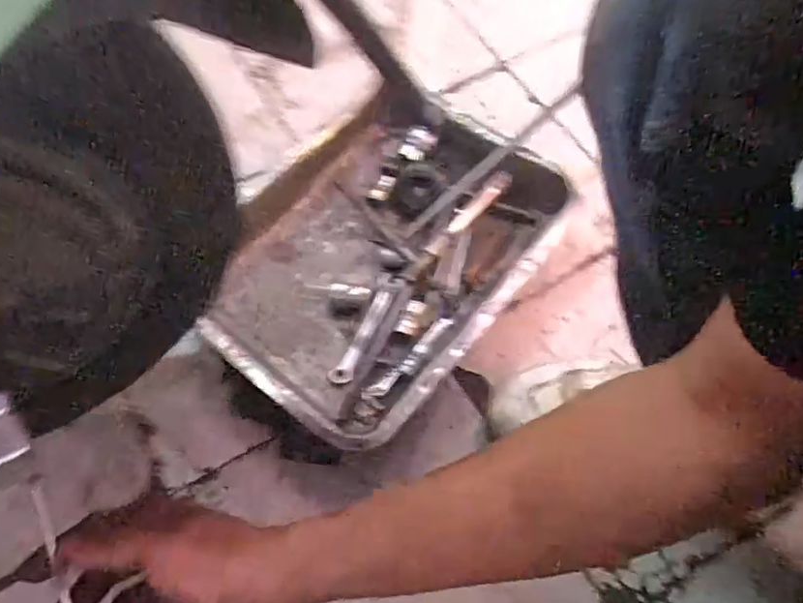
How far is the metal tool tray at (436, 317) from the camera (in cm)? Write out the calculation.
Endpoints: (498, 137), (275, 403)
True size ≈ 37.1 cm
Size in pixels = √((498 - 275)² + (403 - 137)²) = 347 px
Focal length ≈ 620 px
Distance from the camera = focal length · true size / size in pixels = 620 · 37.1 / 347 = 66.3 cm
